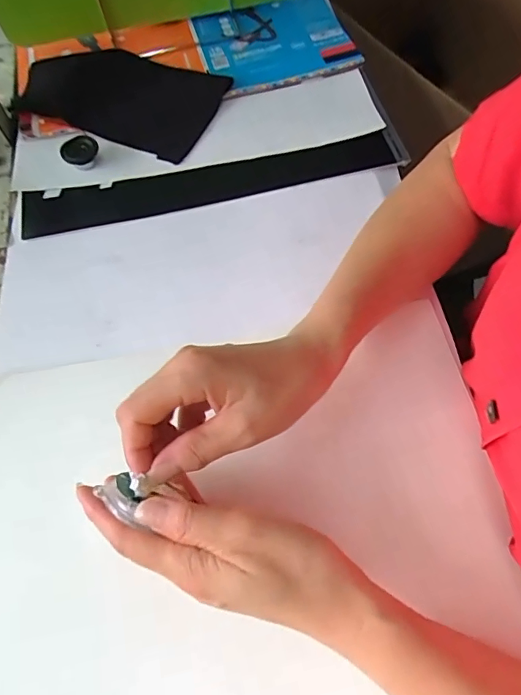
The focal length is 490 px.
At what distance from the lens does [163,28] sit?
1.869ft

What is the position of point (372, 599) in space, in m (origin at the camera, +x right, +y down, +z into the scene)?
(0.056, 0.125, 0.242)

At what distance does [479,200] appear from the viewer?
1.177 feet

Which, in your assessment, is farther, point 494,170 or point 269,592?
point 494,170

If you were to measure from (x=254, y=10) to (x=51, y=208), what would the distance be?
350 millimetres

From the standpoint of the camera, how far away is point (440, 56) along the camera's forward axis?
1.37 m

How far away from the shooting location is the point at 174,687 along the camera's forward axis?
34.6 centimetres

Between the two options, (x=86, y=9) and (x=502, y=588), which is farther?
(x=86, y=9)

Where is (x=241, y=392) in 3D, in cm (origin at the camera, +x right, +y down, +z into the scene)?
(-1.1, 2.5, 26.6)

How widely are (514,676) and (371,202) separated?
39.2 cm

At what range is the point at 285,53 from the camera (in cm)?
54.0

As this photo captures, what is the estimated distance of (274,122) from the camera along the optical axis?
0.52m

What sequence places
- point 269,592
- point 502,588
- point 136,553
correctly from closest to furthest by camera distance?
1. point 269,592
2. point 136,553
3. point 502,588

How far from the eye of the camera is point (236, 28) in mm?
574

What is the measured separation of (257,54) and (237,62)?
0.03 metres

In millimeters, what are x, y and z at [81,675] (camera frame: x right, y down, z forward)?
(-123, 226, 337)

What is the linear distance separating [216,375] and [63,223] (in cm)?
28.1

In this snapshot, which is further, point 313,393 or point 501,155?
point 501,155

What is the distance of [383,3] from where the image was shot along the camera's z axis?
110.5cm

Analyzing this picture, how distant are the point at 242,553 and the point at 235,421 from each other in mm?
67

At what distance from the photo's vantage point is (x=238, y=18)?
57.7 cm

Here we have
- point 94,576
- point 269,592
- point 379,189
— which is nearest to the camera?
point 269,592

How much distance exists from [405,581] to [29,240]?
0.42m
